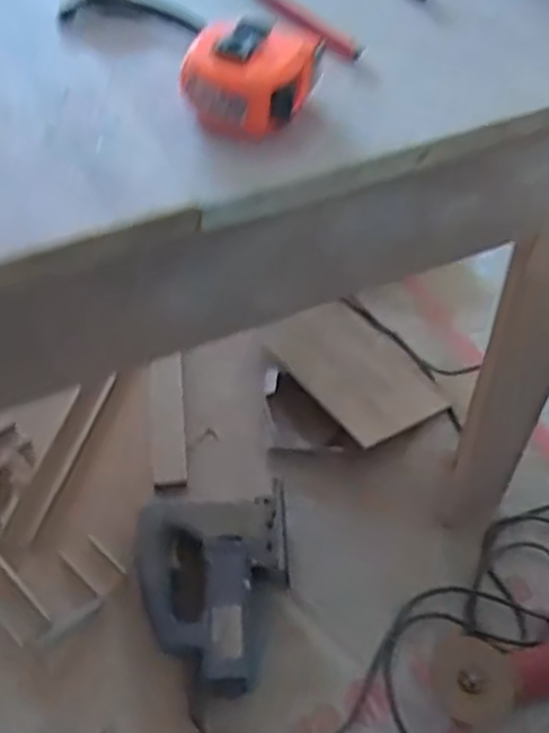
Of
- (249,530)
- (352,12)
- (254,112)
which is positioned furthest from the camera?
(249,530)

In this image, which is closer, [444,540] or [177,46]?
[177,46]

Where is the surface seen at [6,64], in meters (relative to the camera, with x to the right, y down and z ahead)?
(-0.160, -0.180, 0.460)

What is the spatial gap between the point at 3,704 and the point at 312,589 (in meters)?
0.399

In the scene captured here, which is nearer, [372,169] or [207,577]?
[372,169]

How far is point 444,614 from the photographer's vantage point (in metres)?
1.057

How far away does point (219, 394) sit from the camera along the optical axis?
1198mm

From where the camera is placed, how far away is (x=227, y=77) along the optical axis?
0.410 meters

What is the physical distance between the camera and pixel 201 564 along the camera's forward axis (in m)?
1.030

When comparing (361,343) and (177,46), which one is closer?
(177,46)

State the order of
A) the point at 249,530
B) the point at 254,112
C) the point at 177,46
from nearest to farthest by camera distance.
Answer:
1. the point at 254,112
2. the point at 177,46
3. the point at 249,530

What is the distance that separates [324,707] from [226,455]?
369 millimetres

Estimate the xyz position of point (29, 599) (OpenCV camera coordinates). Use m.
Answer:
(-0.311, 0.294, 1.025)

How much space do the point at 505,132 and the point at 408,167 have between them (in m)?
0.073

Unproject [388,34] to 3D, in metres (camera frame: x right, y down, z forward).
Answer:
(0.078, -0.228, 0.537)

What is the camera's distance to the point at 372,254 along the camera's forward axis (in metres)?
0.572

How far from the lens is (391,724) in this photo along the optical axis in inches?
38.71

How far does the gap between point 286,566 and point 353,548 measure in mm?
93

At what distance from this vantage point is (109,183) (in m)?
0.413

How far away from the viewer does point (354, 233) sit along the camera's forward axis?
1.757ft

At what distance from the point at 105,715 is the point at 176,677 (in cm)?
9.2

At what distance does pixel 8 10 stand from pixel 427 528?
89.9 centimetres

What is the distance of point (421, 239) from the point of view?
0.589m
